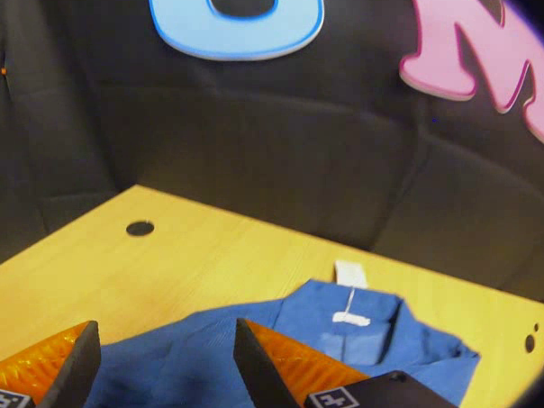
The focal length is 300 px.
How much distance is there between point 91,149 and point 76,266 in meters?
0.350

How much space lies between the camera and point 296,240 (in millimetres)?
521

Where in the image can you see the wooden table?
(86, 273)

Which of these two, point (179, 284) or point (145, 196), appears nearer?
point (179, 284)

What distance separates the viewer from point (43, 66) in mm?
415

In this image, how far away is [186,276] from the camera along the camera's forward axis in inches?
15.49

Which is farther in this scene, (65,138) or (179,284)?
(65,138)

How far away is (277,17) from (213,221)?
1.371ft

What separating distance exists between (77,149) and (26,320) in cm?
47.3

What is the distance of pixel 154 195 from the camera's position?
604 mm

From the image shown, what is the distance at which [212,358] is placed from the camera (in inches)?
10.12

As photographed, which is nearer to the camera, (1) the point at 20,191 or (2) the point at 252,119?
(2) the point at 252,119

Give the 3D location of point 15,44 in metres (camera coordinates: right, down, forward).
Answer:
(-0.513, -0.443, 0.358)

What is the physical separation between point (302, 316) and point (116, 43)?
581 millimetres

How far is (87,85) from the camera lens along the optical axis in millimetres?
462

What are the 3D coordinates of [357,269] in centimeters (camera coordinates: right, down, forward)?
(15.0, 11.8, 46.3)

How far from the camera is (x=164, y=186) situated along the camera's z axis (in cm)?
59.3

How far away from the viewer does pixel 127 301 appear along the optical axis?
324 millimetres
